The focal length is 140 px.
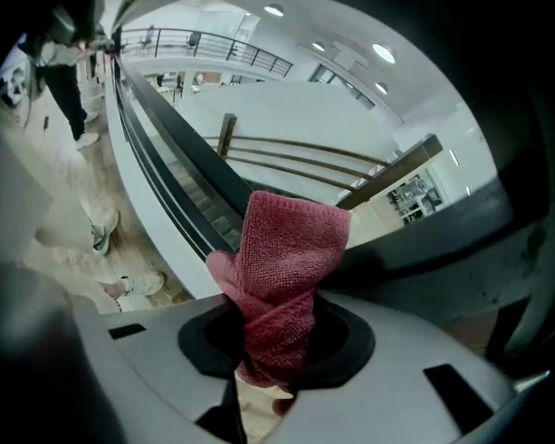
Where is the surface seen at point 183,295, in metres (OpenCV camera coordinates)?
(-0.570, 0.448, 0.688)

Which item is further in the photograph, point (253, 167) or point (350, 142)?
point (253, 167)

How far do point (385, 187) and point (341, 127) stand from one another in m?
0.758

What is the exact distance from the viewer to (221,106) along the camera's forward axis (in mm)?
1884

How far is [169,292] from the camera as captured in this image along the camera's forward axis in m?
0.650

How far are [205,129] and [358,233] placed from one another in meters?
3.529

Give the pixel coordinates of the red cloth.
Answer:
[285, 261]

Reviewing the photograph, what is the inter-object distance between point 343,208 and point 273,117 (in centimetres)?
147.5

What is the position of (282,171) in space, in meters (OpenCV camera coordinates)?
(0.077, -0.722, 1.890)

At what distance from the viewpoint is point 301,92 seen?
3.940 feet

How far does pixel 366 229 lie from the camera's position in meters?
2.023

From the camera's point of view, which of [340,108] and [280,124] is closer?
[340,108]

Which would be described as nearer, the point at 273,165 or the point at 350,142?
the point at 350,142

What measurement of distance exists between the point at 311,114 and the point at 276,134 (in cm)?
54.5

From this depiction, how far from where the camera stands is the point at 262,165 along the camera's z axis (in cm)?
205.5

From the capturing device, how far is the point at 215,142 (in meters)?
2.452

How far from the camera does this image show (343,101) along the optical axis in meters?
1.037

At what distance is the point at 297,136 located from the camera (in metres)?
1.519
